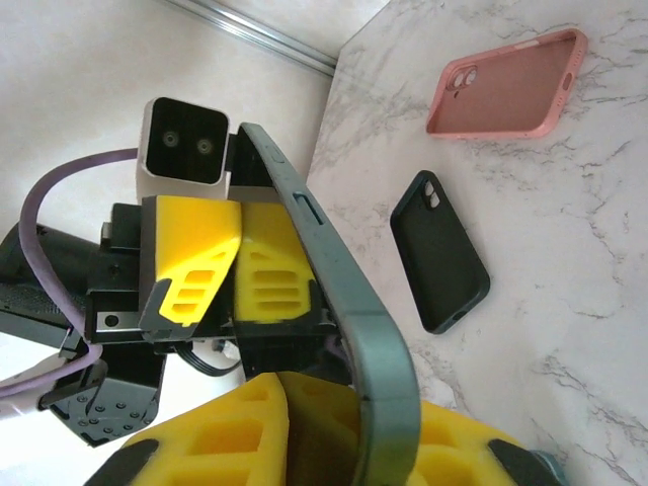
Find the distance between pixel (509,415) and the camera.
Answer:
The depth is 25.1 centimeters.
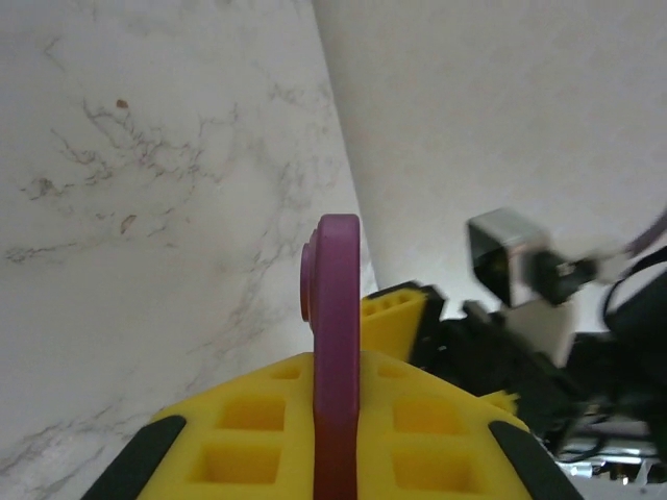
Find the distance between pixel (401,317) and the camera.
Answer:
The depth is 25.5 centimeters.
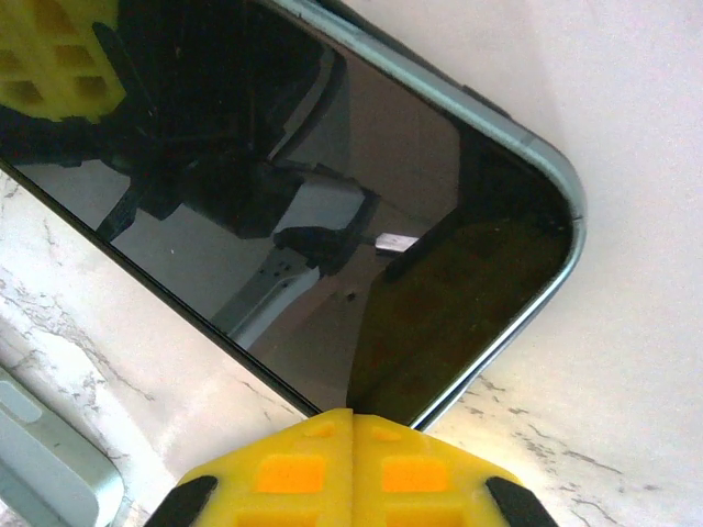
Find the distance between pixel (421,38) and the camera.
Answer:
The depth is 6.9 centimeters.
